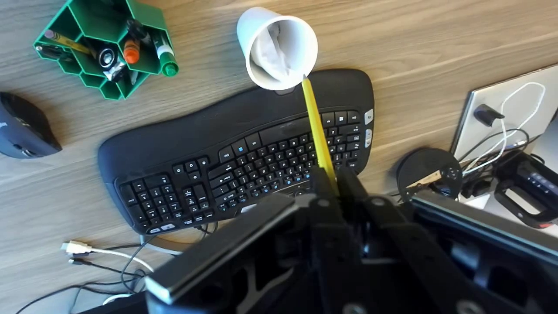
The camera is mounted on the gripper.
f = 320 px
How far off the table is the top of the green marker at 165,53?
4.9 inches.
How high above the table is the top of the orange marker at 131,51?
4.7 inches.
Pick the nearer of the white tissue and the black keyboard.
The white tissue.
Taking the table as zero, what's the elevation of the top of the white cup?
4.3 inches.
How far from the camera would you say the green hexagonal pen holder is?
13.4 inches.
